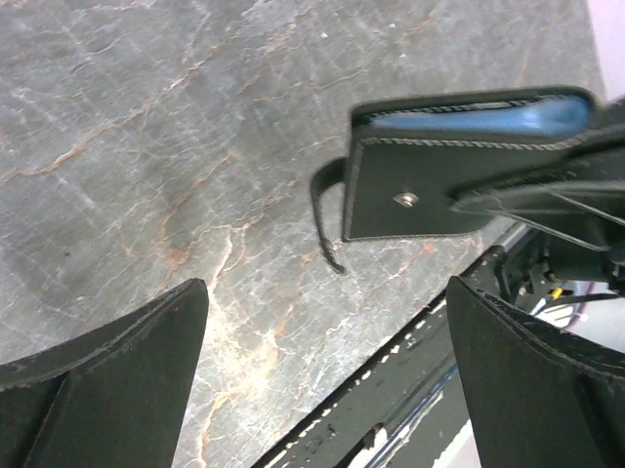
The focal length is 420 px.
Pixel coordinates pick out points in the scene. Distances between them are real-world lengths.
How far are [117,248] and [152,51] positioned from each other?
0.347 ft

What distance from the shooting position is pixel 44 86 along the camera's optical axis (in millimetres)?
200

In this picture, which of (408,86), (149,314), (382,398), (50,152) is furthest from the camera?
(408,86)

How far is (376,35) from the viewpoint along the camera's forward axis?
1.051 ft

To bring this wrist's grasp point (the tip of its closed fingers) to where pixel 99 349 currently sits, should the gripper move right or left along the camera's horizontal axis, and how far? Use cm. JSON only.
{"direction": "left", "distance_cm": 4.9}

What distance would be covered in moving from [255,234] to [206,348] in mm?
72

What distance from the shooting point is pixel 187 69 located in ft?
0.781

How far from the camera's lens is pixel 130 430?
0.094m

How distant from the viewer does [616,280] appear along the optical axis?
37.8 centimetres

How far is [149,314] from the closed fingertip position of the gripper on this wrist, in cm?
6.1

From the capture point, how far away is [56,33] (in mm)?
203

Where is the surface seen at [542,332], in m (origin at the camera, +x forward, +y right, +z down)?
(0.093, 0.052, 0.022)

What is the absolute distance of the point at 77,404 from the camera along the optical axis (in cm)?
7.5

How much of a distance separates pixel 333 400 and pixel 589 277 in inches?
11.61

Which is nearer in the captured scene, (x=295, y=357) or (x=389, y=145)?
(x=389, y=145)

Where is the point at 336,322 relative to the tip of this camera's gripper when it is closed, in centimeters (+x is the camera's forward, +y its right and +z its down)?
(14.6, 1.2, 4.3)

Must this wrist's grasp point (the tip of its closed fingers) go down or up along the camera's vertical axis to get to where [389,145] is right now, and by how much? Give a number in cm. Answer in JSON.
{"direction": "up", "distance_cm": 4.6}

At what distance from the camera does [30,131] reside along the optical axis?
19.7 cm

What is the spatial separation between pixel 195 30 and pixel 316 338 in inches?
8.00

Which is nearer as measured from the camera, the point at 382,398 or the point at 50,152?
the point at 50,152

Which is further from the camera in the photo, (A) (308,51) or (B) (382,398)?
(B) (382,398)

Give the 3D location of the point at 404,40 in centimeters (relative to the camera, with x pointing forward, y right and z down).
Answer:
(33.7, 7.5, -15.7)

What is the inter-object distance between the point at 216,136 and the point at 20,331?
13.7cm

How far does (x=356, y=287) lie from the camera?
30.6 cm

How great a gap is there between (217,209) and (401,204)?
11.9 centimetres

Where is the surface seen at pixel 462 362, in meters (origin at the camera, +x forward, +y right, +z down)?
(0.130, 0.047, 0.040)

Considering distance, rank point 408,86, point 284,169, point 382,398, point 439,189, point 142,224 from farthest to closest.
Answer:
point 408,86 → point 382,398 → point 284,169 → point 142,224 → point 439,189
